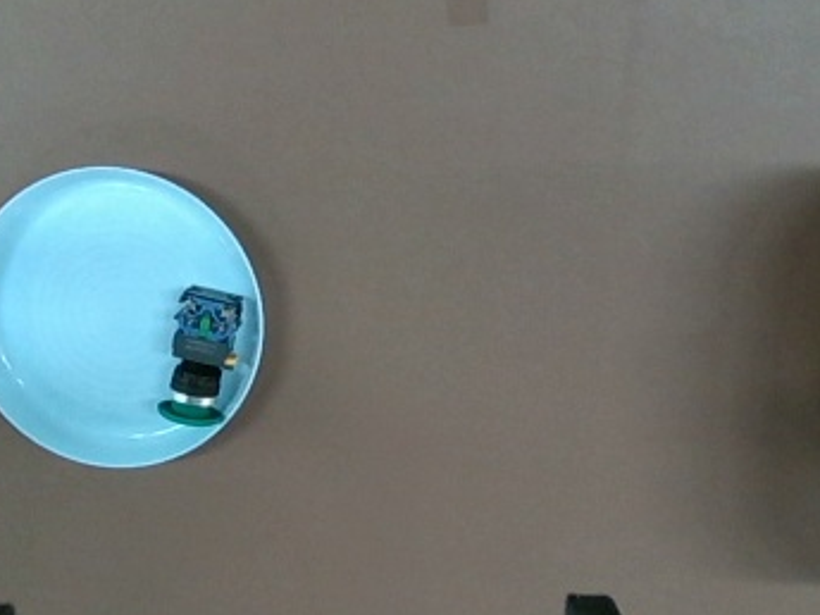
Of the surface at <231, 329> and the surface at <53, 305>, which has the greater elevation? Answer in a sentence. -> The surface at <231, 329> is higher.
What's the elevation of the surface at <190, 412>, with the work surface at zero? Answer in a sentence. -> It's 1.0 inches up.
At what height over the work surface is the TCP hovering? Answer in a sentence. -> The drop is 15.5 inches.
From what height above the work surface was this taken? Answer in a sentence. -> The camera is at 21.5 inches.
